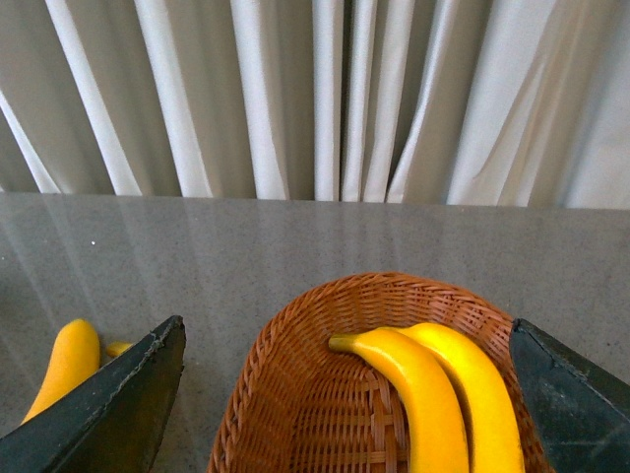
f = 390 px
If I'm looking through this camera, how far away is the spot at column 427, row 125 in cm? Just the number. -> 58.9
How far does the camera sit from the spot at column 2, row 358 in cm? Just the number. -> 39.1
Camera-to-spot at column 25, row 195 range in cm? Just the number. -> 71.1
I'd like the distance from the camera to the spot at column 225, row 140. (in cm) Just the number. -> 66.6
